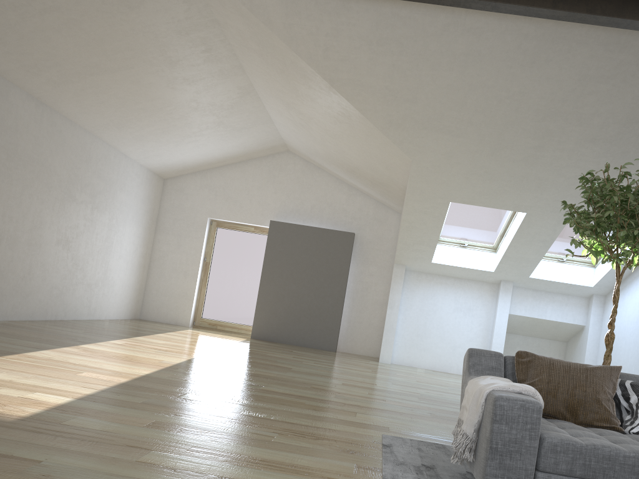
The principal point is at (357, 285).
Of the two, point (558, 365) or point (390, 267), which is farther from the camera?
point (390, 267)

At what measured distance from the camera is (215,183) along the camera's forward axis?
1080 centimetres

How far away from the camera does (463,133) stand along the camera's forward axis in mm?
6347

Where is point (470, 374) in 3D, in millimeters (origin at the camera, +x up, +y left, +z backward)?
(-484, -613, -3007)

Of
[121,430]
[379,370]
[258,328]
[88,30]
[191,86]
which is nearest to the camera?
[121,430]

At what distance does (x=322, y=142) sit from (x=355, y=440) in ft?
20.1

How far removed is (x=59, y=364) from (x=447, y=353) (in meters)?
6.52

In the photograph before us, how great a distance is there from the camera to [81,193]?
8.10m

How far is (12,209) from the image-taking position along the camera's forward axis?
6695 mm

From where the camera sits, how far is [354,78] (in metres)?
5.85

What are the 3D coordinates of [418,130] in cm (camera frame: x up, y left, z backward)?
(179, -70, -642)

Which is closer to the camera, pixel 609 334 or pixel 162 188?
pixel 609 334

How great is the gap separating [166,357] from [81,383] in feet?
6.55

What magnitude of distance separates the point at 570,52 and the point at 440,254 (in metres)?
4.53

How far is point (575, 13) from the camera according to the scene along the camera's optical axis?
453cm

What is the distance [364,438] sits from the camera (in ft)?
11.6

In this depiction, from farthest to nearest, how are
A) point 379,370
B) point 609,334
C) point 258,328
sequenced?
point 258,328, point 379,370, point 609,334

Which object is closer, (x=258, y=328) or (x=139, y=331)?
(x=139, y=331)

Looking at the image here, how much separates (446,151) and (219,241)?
5.77 m

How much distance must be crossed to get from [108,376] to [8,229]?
3607 millimetres

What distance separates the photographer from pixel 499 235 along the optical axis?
8.89m

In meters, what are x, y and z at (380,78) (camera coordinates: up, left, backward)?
(2.17, -0.24, -5.79)

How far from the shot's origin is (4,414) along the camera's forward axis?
279 cm
